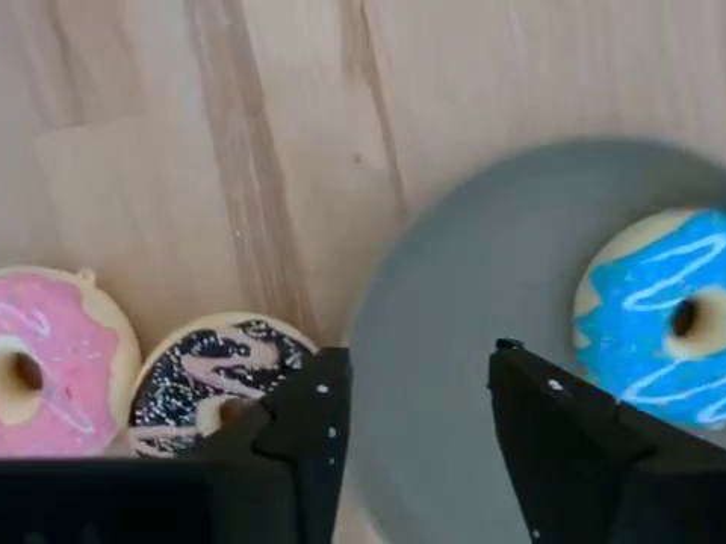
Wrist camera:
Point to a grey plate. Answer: 493,302
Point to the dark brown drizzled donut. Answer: 214,377
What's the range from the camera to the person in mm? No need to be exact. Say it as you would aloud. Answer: not found
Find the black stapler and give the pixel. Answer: not in view
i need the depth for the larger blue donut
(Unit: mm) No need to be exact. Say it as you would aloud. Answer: one hundred ninety millimetres
